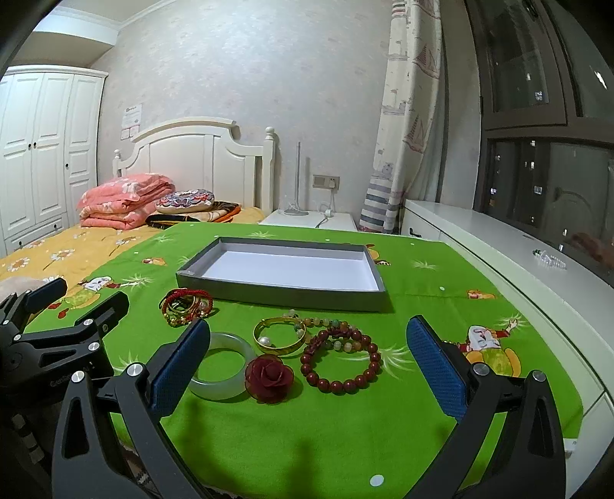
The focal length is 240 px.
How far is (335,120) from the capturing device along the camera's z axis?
1371 millimetres

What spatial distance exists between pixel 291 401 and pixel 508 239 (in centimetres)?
67.5

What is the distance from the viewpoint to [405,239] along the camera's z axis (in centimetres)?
60.7

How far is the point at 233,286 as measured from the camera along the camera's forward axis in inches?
11.79

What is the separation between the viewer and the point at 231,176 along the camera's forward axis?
5.029 ft

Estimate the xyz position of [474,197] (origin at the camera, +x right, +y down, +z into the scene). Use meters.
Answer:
(0.858, -0.290, 0.980)

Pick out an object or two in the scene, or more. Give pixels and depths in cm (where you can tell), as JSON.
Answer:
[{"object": "dark red bead bracelet", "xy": [342, 365]}, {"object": "gold bangle", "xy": [280, 338]}, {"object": "shallow grey box", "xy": [284, 298], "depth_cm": 30.1}, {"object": "white window ledge", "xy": [518, 261]}, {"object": "pale jade bangle", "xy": [223, 385]}, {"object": "red rose ornament", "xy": [269, 378], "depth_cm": 17.9}]

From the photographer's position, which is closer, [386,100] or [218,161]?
[386,100]

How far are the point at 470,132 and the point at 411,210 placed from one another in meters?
0.567

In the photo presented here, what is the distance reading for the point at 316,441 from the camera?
14.0cm

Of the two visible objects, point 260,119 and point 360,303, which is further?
point 260,119

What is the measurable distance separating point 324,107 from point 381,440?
5.375 feet

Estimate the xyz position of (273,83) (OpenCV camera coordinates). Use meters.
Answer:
(-0.241, -1.164, 1.306)

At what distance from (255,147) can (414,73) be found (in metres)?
1.082

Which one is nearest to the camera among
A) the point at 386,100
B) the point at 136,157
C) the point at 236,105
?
the point at 386,100

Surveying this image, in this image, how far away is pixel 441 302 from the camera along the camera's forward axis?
1.064 feet

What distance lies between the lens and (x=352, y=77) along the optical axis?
1244 mm

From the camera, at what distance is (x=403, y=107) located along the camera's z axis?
40.06 inches
